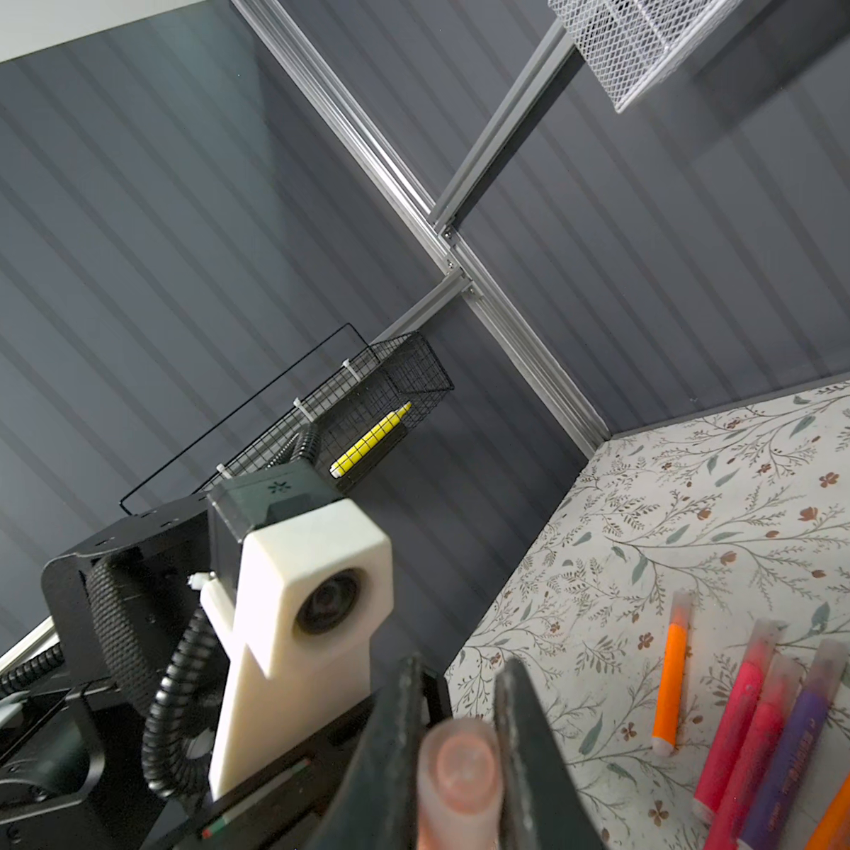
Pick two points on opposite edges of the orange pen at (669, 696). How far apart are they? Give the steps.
Physical span: about 13.0 cm
Endpoints: (662, 755), (682, 591)
Span in the image = sqrt((682 - 662)^2 + (755 - 591)^2) = 165 px
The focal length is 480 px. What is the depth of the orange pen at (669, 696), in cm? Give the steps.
Distance = focal length * physical span / span in the image = 480 * 13.0 / 165 = 37.8 cm
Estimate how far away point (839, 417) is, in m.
0.473
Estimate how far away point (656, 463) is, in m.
0.658
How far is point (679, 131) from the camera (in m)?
0.510
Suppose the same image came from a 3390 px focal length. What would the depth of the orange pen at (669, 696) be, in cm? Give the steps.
Distance = focal length * physical span / span in the image = 3390 * 13.0 / 165 = 267.1 cm
